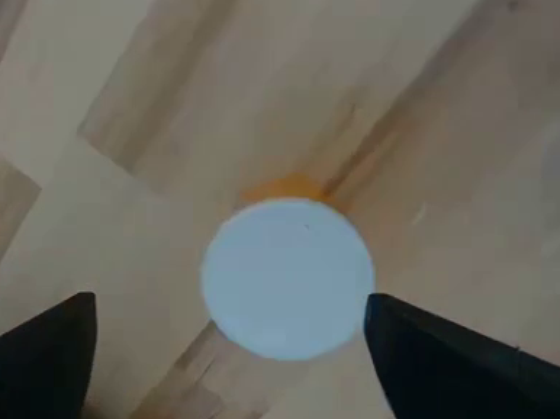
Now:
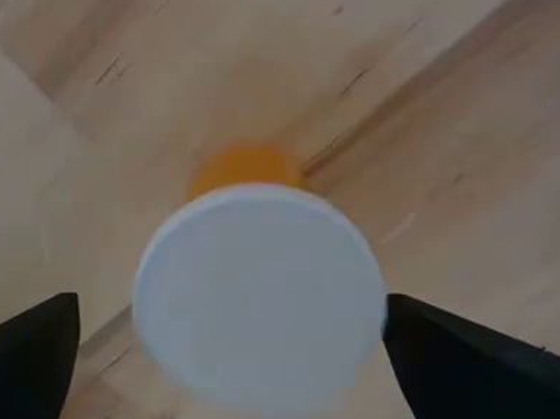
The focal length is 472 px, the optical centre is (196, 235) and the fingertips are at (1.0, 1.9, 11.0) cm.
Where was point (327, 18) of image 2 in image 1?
[319, 72]
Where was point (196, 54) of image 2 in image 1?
[228, 118]
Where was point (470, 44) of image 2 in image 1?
[432, 69]
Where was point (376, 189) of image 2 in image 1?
[385, 194]
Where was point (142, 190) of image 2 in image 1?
[206, 227]
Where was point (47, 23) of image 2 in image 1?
[121, 120]
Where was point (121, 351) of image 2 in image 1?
[210, 359]
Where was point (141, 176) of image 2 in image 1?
[203, 216]
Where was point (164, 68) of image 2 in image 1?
[207, 133]
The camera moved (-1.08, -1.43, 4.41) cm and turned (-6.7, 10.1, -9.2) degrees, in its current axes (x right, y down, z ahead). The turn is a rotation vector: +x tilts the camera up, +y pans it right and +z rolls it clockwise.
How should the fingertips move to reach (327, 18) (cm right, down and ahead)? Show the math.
In image 1: (319, 72)
Lens distortion: small
Corrected for the turn = (319, 72) rotated by (6.7, -10.1, 9.2) degrees = (266, 30)
Shift in x = 266 - 327 = -61 px
Pixels from centre = 266 - 196 = 70 px
Depth = (focal length · move right - pixels from centre · move ahead) / shift = (472 · (-1.08) - 70 · 4.41) / (-61) = (-509.76 - 308.7) / (-61) = -818.46 / (-61) = 13.4 cm
Right of the camera = (x - centre x) · depth / focal length = (327 - 196) · 13.4 / 472 = 3.7 cm
Down from the camera = (y - centre y) · depth / focal length = (18 - 235) · 13.4 / 472 = -6.2 cm
From the fingertips = (right, down, depth) - fingertips = (3.7, -6.2, 13.4) - (1.0, 1.9, 11.0) = (2.7, -8.1, 2.4) cm
Between the fingers? no
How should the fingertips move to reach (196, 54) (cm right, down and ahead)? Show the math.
In image 1: (228, 118)
Lens distortion: small
Corrected for the turn = (228, 118) rotated by (6.7, -10.1, 9.2) degrees = (168, 58)
Shift in x = 168 - 196 = -28 px
Pixels from centre = 168 - 196 = -28 px
Depth = (focal length · move right - pixels from centre · move ahead) / shift = (472 · (-1.08) - (-28) · 4.41) / (-28) = (-509.76 - (-123.48)) / (-28) = -386.28 / (-28) = 13.8 cm
Right of the camera = (x - centre x) · depth / focal length = (196 - 196) · 13.8 / 472 = 0.0 cm
Down from the camera = (y - centre y) · depth / focal length = (54 - 235) · 13.8 / 472 = -5.3 cm
From the fingertips = (right, down, depth) - fingertips = (0.0, -5.3, 13.8) - (1.0, 1.9, 11.0) = (-1.0, -7.2, 2.8) cm
Between the fingers? no
